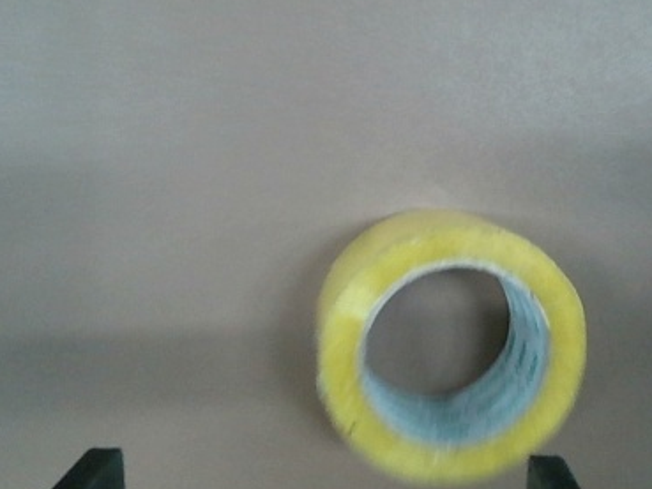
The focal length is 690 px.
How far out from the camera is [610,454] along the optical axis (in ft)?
1.114

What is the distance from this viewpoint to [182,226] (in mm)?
307

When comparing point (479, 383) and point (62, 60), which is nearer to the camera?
point (62, 60)

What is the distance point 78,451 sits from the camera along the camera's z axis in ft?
1.062

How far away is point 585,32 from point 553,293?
0.402 feet

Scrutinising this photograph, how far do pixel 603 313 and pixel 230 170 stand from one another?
190 mm

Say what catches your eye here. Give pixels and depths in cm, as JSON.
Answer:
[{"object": "tape", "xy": [451, 346], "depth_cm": 32.4}]

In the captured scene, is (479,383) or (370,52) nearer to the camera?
(370,52)

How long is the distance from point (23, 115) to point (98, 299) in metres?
0.084

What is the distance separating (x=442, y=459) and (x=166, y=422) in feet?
0.423

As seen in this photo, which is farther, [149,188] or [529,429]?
[149,188]

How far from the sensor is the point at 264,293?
0.315 meters

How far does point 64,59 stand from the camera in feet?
0.955

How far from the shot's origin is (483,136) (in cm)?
30.7

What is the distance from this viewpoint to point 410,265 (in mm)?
265

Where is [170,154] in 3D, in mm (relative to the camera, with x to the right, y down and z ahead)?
(-67, -39, 301)

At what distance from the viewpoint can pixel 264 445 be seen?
1.076 ft

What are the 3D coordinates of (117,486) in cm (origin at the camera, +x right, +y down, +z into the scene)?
(-4.5, 5.3, 15.2)
